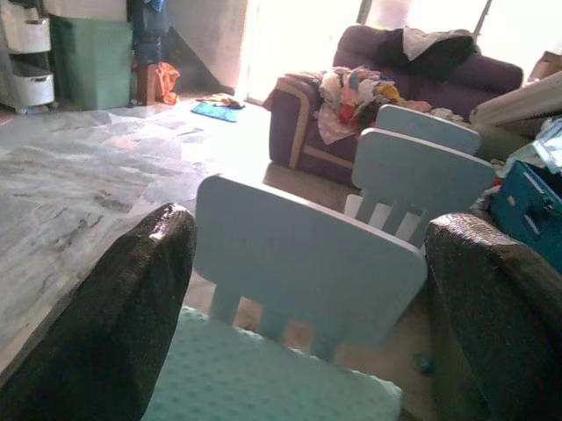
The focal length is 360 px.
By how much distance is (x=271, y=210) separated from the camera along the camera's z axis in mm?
567

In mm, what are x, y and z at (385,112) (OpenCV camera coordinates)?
(383, -352, 1345)

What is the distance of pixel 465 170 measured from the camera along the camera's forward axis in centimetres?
98.1

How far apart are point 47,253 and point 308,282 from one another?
3.578 ft

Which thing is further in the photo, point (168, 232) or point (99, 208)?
point (99, 208)

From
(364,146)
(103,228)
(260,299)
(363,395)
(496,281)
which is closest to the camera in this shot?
(496,281)

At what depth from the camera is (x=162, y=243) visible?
0.08 meters

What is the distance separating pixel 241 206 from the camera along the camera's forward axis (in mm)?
580

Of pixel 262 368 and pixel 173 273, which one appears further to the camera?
pixel 262 368

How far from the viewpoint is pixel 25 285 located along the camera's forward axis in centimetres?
111.0

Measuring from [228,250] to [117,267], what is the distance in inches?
21.61

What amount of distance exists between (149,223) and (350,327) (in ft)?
1.82

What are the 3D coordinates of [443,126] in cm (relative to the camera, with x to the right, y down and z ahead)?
(57.7, -28.6, 128.3)

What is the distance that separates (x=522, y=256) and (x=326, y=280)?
20.19 inches

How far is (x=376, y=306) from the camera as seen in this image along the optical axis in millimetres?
558

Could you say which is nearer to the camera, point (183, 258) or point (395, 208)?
point (183, 258)

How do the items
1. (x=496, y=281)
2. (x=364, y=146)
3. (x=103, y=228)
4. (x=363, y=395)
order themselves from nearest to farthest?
(x=496, y=281) → (x=363, y=395) → (x=364, y=146) → (x=103, y=228)

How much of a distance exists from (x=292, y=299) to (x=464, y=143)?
100.2cm

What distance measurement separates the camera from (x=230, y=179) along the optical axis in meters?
0.58

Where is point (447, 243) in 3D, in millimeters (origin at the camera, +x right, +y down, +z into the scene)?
(42, 10, 91)

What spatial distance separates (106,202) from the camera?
5.097 ft

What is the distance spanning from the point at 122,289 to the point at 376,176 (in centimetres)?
105.9

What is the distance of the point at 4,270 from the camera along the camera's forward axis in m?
1.14
